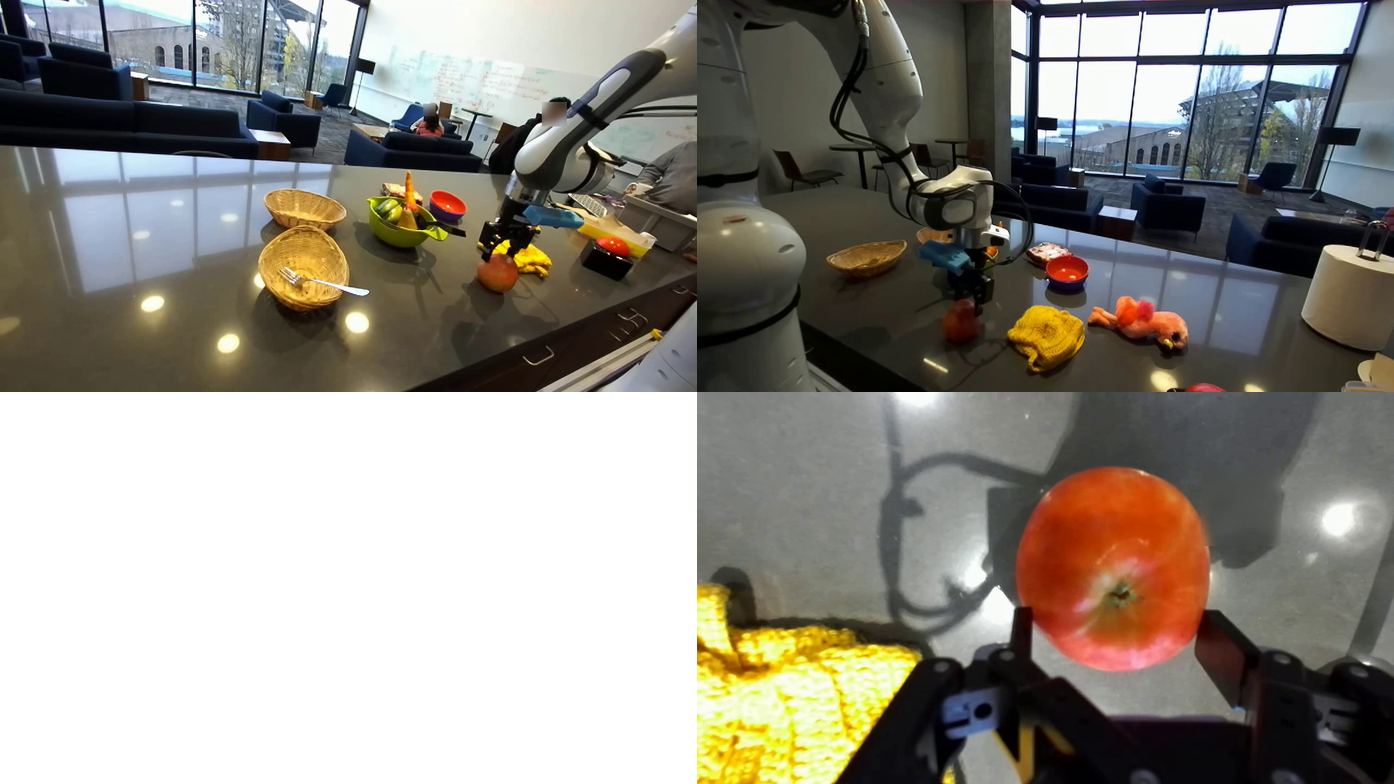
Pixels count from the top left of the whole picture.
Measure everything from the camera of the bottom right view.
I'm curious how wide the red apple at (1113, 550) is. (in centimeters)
The red apple at (1113, 550): about 7.4 cm.
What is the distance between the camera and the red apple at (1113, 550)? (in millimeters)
Estimated at 138 mm.
